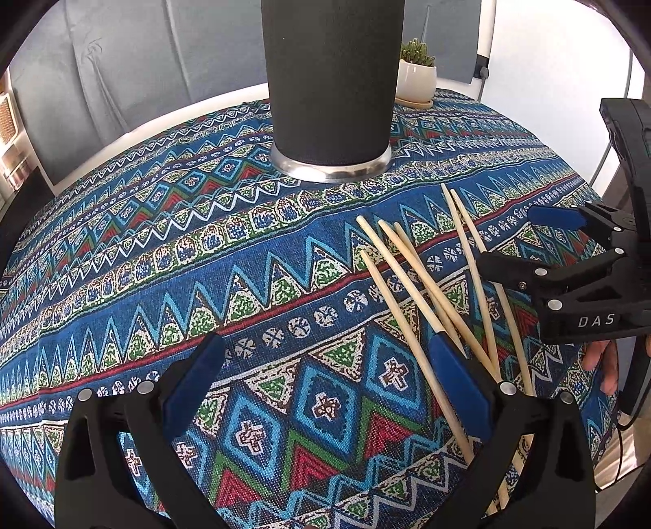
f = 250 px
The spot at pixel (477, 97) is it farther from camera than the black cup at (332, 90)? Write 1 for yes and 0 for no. 1
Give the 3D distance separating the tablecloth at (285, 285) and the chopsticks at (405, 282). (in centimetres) 6.5
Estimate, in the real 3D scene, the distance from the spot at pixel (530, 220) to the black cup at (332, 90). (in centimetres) 19.7
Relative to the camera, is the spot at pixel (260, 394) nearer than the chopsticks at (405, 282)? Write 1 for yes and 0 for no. 1
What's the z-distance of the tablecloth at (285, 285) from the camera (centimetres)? 13.5
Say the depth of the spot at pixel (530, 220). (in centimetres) 16.6
